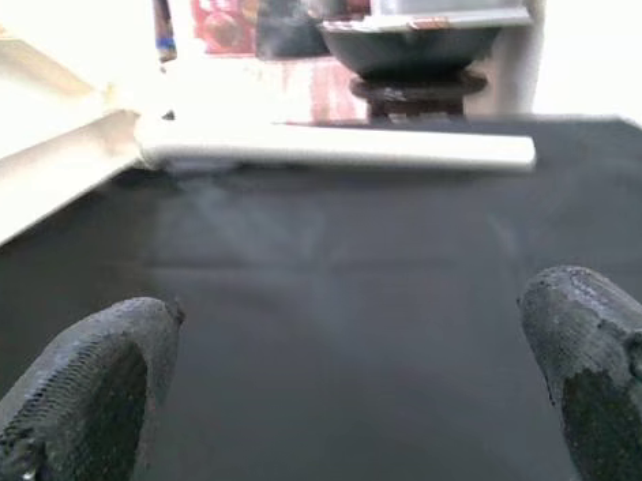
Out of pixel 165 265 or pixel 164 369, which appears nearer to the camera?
pixel 164 369

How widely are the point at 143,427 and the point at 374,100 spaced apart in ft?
3.619

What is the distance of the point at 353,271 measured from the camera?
15.19 inches

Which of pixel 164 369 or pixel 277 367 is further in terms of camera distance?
pixel 277 367

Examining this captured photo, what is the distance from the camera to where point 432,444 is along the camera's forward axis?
0.808ft

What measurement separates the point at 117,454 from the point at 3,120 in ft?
1.300

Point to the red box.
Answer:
(229, 10)

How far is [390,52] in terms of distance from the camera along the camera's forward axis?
1.043m

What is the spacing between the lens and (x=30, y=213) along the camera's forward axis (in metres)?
0.432

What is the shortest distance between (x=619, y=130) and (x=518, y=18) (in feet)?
1.599

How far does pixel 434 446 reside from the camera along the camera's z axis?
245 mm

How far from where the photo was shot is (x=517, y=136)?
61.8 centimetres

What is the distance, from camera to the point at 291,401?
0.902ft

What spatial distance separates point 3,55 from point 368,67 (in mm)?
801

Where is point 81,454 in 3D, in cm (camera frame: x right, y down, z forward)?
(-2.9, 2.6, 6.5)

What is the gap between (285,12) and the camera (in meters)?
1.282

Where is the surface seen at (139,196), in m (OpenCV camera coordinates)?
(-0.173, -0.041, 0.524)

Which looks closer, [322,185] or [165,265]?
[165,265]
